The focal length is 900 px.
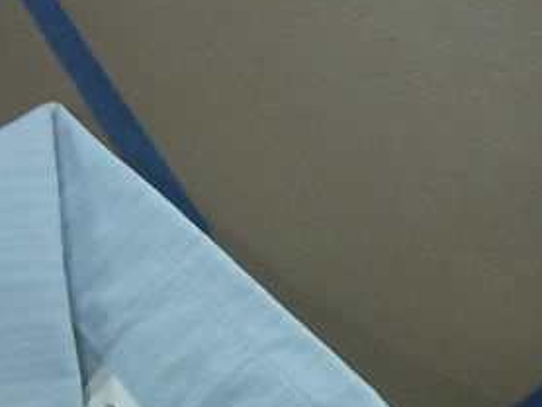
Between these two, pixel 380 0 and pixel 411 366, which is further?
pixel 380 0

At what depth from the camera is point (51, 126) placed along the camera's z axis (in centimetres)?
25.5

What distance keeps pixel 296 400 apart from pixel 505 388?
50 millimetres

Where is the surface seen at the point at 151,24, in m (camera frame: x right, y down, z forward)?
(-0.037, -0.056, 0.288)

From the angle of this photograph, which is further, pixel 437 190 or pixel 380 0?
pixel 380 0

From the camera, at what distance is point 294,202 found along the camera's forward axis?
0.248 m

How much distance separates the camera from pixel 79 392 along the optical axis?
0.225 meters

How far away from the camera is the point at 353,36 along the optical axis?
26.3 cm

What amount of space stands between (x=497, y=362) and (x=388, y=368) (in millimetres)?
27

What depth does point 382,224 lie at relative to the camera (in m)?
0.237

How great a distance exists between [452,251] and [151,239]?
0.252 ft

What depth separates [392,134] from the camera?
247mm

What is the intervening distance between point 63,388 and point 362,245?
81mm

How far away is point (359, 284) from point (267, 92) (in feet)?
0.218

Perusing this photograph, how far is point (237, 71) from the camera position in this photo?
0.271 meters

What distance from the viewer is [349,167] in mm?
247

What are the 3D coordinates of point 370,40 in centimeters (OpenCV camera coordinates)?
(2.9, -4.8, 26.0)

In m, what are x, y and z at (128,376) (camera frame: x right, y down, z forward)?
(-0.034, 0.042, 0.227)

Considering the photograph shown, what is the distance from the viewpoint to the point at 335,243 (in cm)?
23.9
